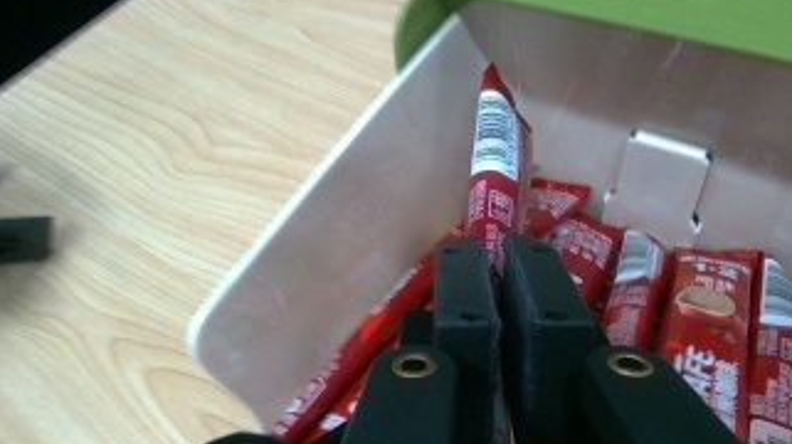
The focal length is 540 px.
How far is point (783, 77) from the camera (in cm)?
12.9
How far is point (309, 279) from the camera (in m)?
0.139
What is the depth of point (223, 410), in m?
0.226
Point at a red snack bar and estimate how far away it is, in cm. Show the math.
Position in the image: (701, 339)
Endpoints: (659, 342), (745, 347)
Apparent size = √((745 - 659)² + (347 - 342)²) = 86 px
Actual size ≈ 2.3 cm
Depth = focal length × actual size / apparent size = 540 × 2.3 / 86 = 14.4 cm
